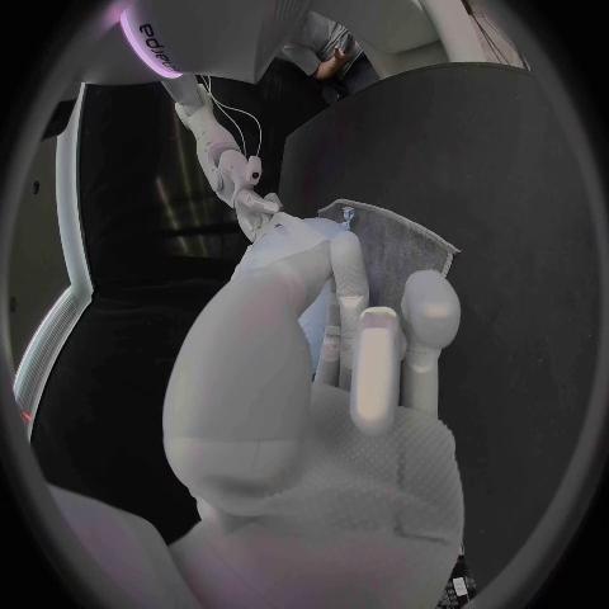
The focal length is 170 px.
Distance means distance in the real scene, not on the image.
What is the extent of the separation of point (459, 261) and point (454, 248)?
0.012 m

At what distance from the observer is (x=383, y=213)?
19.2 cm

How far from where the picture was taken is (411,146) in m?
0.153

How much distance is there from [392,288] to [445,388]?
108mm

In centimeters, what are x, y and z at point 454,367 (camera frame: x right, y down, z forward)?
(14.8, 4.9, 13.0)

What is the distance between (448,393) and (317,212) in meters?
0.334

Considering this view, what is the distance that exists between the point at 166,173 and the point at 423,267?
1280 mm

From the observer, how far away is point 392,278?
183 mm

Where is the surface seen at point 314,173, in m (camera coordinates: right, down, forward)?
(0.018, -0.252, 0.361)

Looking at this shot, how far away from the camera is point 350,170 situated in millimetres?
253

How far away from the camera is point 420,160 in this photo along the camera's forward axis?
14.6 cm

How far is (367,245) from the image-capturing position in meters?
0.214

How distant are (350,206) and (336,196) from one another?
0.193 ft

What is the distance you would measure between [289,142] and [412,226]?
1.841 ft

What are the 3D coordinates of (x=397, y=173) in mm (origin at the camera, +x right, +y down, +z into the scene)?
(116, -135, 176)

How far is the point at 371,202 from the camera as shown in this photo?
21.7 cm

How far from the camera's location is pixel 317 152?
346 millimetres

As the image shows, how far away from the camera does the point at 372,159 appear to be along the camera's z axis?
0.690 feet
